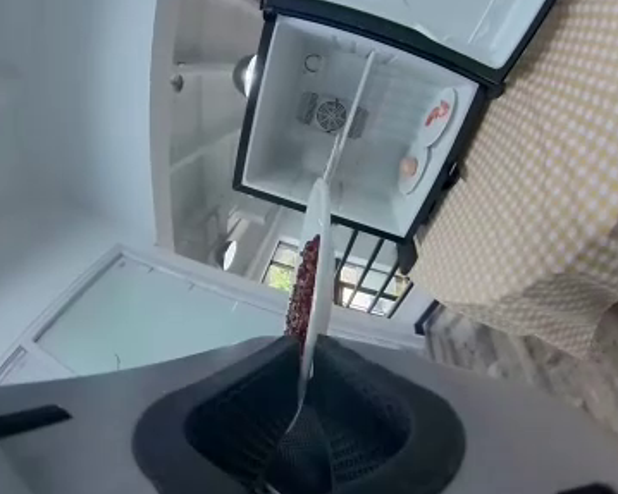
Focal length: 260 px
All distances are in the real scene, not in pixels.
Going straight from point (x=247, y=35) to point (x=150, y=164) covers 428 centimetres.
Looking at point (x=506, y=6) and point (x=358, y=126), what sits nearer the lens is point (x=506, y=6).
From the lens, point (x=123, y=195) is about 174 centimetres away.
The camera sees point (x=247, y=35) at a depth of 397 centimetres.
Between point (x=274, y=116) and point (x=150, y=164), the more distant from the lens is point (x=150, y=164).
Measured point to point, point (x=272, y=331) and point (x=123, y=195) are 152 centimetres apart.
